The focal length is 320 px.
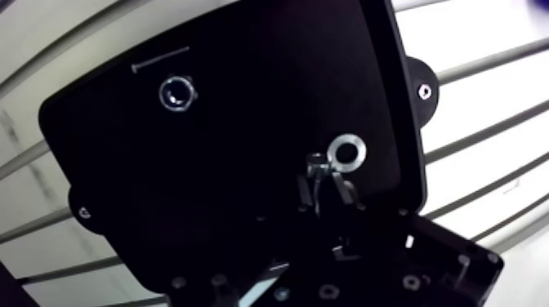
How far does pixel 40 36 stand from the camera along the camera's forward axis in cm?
14.3

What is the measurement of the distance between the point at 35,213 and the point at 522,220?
0.42 m

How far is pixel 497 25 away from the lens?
149mm

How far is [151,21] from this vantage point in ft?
0.48

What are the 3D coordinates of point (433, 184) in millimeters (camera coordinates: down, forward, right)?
(19, 194, 118)

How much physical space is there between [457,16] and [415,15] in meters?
0.03

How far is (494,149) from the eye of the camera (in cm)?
18.5

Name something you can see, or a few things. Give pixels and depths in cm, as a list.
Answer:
- washer (346, 153): 17.2 cm
- black tray (244, 106): 15.8 cm
- hex nut (177, 93): 15.1 cm

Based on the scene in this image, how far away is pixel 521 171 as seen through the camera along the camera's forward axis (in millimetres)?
197

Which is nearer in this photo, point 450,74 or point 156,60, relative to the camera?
point 156,60

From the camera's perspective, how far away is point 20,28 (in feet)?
0.45

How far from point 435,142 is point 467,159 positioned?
36 mm

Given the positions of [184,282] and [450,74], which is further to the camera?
[450,74]

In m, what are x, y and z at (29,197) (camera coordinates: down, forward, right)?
(0.031, 0.186, -0.175)

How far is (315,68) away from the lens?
0.499ft

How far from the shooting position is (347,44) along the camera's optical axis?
0.15 metres

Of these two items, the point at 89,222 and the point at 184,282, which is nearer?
the point at 184,282

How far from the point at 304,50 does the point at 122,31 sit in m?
0.10
